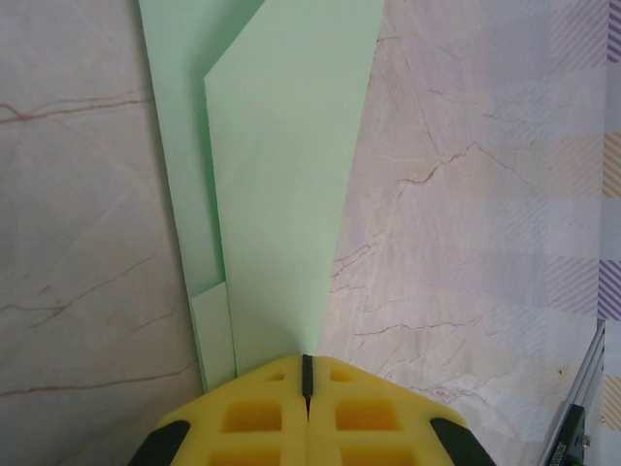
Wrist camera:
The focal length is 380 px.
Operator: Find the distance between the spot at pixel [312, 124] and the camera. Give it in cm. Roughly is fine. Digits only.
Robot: 9
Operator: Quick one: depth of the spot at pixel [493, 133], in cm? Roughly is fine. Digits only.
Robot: 19
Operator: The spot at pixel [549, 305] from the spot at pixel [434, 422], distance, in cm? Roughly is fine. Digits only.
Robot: 29
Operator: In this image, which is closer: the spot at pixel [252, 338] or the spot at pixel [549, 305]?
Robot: spot at pixel [252, 338]
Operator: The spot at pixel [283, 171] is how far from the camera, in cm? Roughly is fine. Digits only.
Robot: 9
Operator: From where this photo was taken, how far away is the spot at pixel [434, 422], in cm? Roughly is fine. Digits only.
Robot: 6
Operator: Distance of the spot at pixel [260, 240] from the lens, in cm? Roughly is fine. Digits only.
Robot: 8
